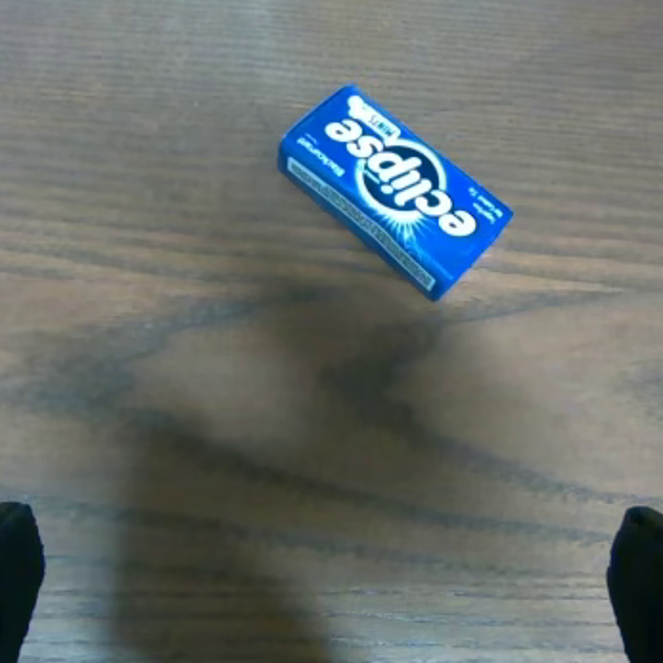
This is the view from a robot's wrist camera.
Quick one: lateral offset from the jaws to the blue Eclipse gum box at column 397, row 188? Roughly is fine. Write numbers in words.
right twenty-six millimetres

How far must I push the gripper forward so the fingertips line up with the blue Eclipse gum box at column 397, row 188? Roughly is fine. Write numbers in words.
one hundred thirty-six millimetres

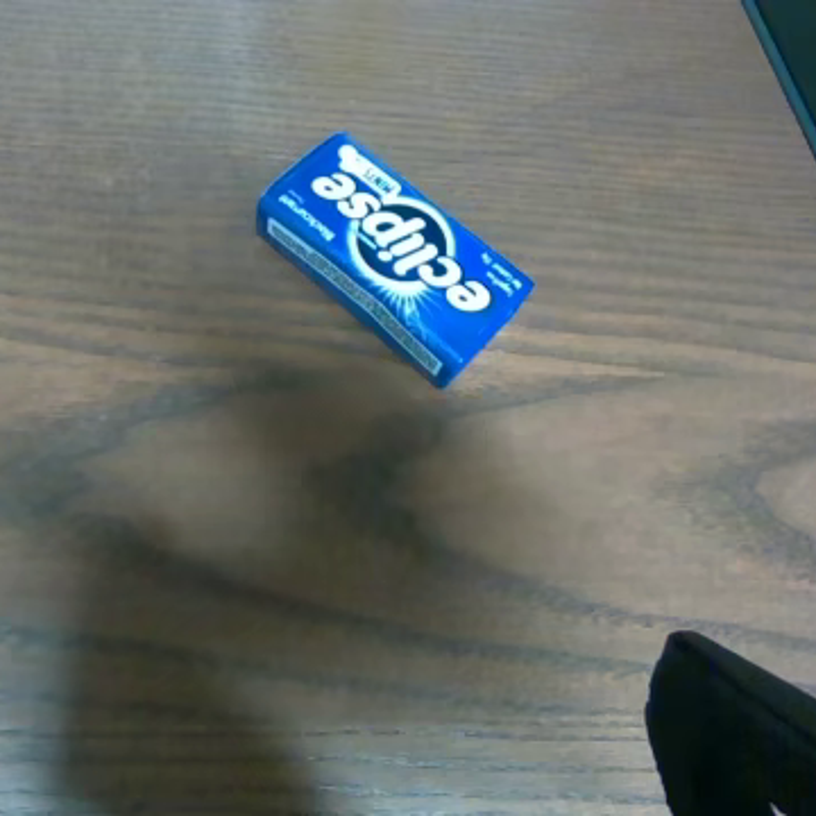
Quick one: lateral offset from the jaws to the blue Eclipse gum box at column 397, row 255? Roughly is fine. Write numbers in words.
right twenty-six millimetres

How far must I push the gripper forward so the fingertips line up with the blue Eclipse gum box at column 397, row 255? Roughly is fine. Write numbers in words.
one hundred thirty-six millimetres

